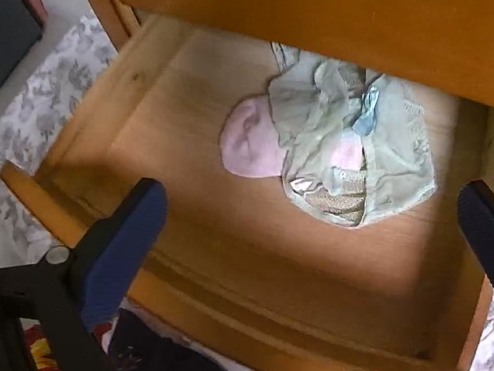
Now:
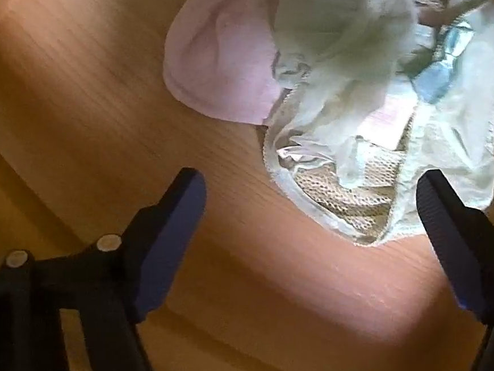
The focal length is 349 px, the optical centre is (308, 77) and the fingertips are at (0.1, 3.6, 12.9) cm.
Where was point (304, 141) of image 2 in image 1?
[301, 174]
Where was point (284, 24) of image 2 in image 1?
[278, 119]
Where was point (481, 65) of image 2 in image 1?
[392, 107]
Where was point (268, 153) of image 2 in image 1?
[286, 188]
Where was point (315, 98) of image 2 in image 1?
[302, 150]
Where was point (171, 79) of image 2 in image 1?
[226, 164]
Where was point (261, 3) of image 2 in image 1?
[265, 113]
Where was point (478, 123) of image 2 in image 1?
[404, 141]
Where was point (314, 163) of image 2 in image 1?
[314, 190]
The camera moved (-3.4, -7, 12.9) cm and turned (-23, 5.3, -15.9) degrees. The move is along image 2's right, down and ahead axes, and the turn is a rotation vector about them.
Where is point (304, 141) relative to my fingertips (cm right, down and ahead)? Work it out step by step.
Same point in image 1: (301, 174)
Lens distortion: small
Corrected for the turn = (301, 174) rotated by (23, -5.3, 15.9) degrees = (263, 23)
Disparity in y = 23 − 141 = -118 px
Pixels from centre = 23 − 77 = -54 px
Depth = (focal length × move down − pixels from centre × move ahead) / disparity = (349 × (-7) − (-54) × 12.9) / (-118) = (-2443 − (-696.6)) / (-118) = -1746.4 / (-118) = 14.8 cm
Right of the camera = (x − centre x) × depth / focal length = (304 − 308) × 14.8 / 349 = -0.2 cm
Down from the camera = (y − centre y) × depth / focal length = (141 − 77) × 14.8 / 349 = 2.7 cm
Offset = (right, down, depth) − fingertips = (-0.2, 2.7, 14.8) − (0.1, 3.6, 12.9) = (-0.3, -0.9, 1.9) cm
If I closed now, would that point be between the fingertips? no
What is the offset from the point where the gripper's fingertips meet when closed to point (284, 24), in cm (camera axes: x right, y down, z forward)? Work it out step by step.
Same point in image 1: (278, 119)
Lens distortion: small
Corrected for the turn = (278, 119) rotated by (23, -5.3, 15.9) degrees = (253, -38)
Disparity in y = -38 − 24 = -62 px
Pixels from centre = -38 − 77 = -115 px
Depth = (focal length × move down − pixels from centre × move ahead) / disparity = (349 × (-7) − (-115) × 12.9) / (-62) = (-2443 − (-1483.5)) / (-62) = -959.5 / (-62) = 15.5 cm
Right of the camera = (x − centre x) × depth / focal length = (284 − 308) × 15.5 / 349 = -1.1 cm
Down from the camera = (y − centre y) × depth / focal length = (24 − 77) × 15.5 / 349 = -2.4 cm
Offset = (right, down, depth) − fingertips = (-1.1, -2.4, 15.5) − (0.1, 3.6, 12.9) = (-1.2, -6.0, 2.6) cm
If I closed now, would that point be between the fingertips? no
